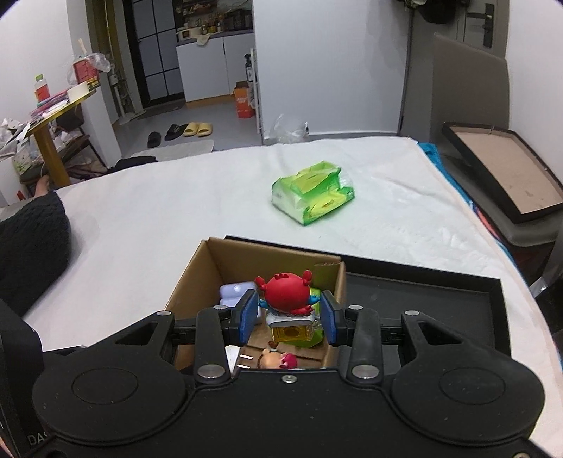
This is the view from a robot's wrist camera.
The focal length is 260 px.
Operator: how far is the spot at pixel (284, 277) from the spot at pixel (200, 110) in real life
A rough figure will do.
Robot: 254 cm
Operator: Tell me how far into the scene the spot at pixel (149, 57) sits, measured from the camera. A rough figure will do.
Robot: 223 cm
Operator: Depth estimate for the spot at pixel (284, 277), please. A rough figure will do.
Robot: 13 cm
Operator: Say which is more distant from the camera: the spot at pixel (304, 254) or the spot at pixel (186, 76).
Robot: the spot at pixel (186, 76)
